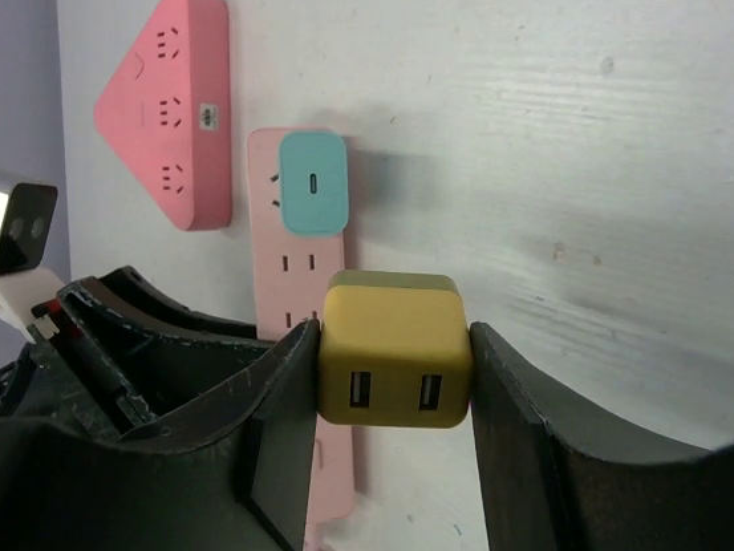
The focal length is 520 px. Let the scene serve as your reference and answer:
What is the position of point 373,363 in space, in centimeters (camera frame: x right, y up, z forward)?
(0.2, -2.2, 13.0)

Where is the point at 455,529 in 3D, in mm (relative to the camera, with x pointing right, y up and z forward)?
(42, -119, 243)

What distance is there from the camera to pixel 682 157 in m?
0.15

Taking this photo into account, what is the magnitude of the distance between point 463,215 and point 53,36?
634mm

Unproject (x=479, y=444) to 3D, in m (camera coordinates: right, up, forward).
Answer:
(0.027, -0.040, 0.122)

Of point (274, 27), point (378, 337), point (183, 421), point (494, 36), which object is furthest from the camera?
point (274, 27)

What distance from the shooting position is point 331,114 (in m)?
0.27

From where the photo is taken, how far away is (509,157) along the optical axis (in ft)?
0.66

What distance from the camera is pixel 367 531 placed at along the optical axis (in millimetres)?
293

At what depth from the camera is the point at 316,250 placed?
24.7cm

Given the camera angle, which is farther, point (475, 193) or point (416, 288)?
point (475, 193)

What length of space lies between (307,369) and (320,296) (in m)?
0.13

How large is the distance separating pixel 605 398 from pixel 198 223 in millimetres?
266

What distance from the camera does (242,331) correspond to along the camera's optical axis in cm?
28.0

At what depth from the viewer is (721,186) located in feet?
0.48

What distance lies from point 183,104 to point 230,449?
1.003ft

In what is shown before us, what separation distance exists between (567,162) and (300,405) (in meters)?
0.13

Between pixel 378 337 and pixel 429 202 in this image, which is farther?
pixel 429 202

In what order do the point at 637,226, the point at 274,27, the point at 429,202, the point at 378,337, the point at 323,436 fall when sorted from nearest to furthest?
the point at 378,337 → the point at 637,226 → the point at 429,202 → the point at 323,436 → the point at 274,27

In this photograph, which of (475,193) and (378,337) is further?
(475,193)

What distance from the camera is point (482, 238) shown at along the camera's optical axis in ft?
0.70

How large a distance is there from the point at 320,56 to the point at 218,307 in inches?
7.92

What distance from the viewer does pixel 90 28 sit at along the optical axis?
1.722ft
